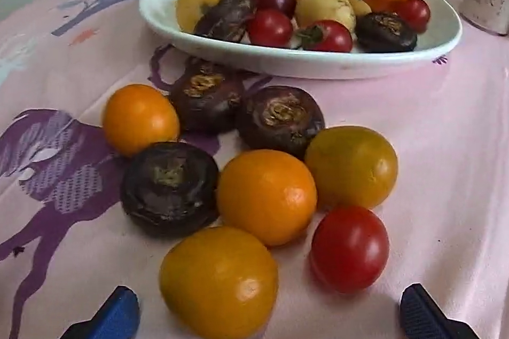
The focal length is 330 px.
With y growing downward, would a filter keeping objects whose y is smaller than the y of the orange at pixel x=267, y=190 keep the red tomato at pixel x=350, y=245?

no

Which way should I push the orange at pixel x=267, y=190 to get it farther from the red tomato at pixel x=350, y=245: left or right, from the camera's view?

left

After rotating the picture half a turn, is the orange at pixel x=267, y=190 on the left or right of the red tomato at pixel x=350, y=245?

right

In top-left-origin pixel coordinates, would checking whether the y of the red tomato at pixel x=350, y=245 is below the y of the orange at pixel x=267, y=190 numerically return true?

no

